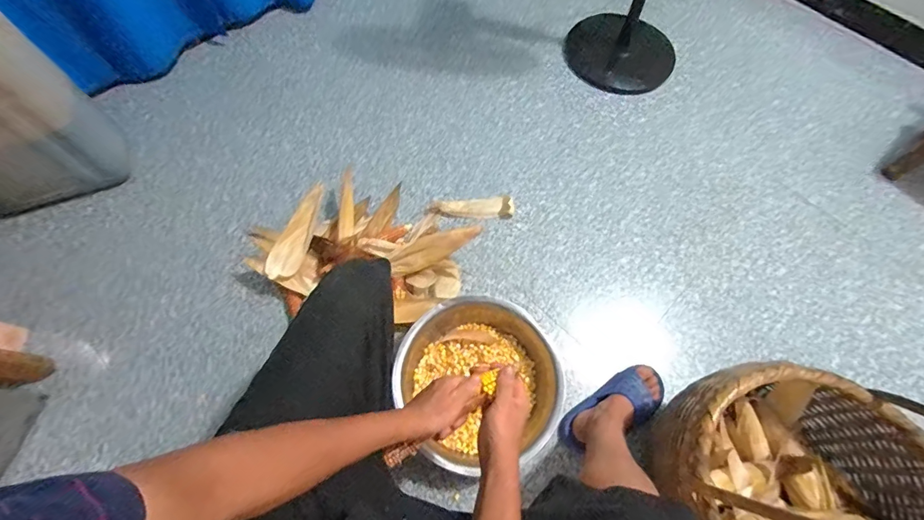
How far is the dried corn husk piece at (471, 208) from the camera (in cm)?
105.0
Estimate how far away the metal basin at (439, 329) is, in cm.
82.8
